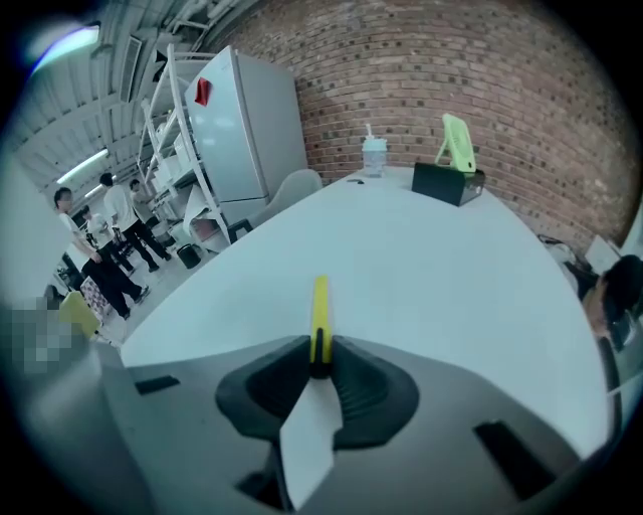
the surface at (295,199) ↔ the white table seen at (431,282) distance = 63.6 cm.
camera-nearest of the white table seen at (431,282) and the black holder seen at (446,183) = The white table.
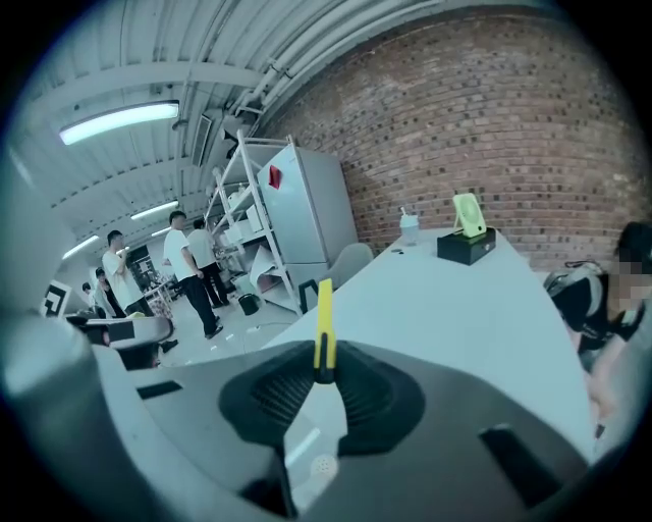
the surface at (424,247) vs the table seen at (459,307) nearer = The table seen at (459,307).
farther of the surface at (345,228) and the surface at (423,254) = The surface at (345,228).
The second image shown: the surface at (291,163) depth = 90.9 cm.
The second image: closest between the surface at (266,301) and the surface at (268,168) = The surface at (268,168).
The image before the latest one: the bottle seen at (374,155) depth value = 49.0 cm.
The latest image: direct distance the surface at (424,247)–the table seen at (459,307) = 47.9 cm.
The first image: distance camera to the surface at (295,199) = 65.2 cm.
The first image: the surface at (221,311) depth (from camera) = 15.0 cm.
